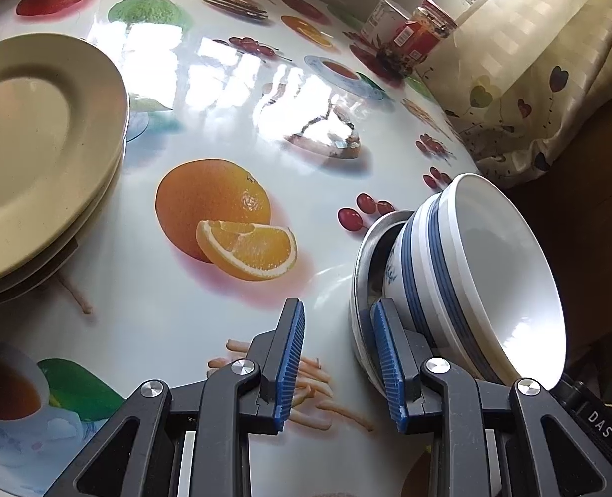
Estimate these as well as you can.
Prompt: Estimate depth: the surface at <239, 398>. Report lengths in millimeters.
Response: Estimated at 72 mm.

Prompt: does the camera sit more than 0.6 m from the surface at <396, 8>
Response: no

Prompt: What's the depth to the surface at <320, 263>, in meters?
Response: 0.176 m.

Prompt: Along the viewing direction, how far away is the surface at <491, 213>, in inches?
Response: The depth is 6.1 in.

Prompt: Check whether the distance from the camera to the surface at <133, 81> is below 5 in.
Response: no

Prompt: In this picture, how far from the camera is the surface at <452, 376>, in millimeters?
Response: Somewhere near 70 mm.

